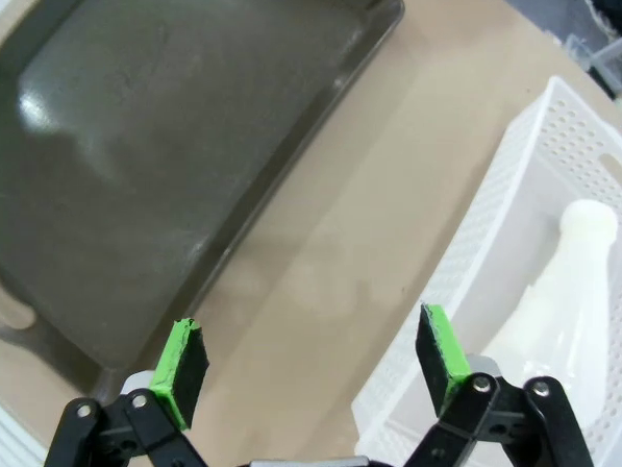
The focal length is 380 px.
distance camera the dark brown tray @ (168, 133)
25.4 cm
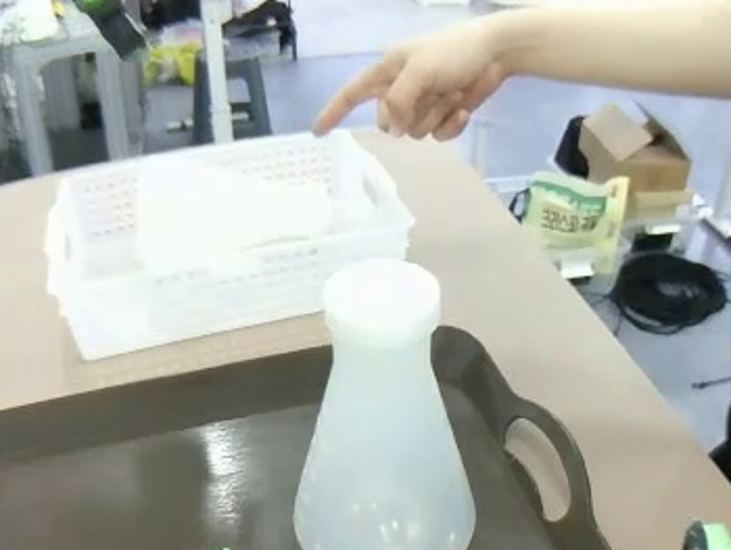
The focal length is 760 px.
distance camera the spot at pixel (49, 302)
65.4 cm
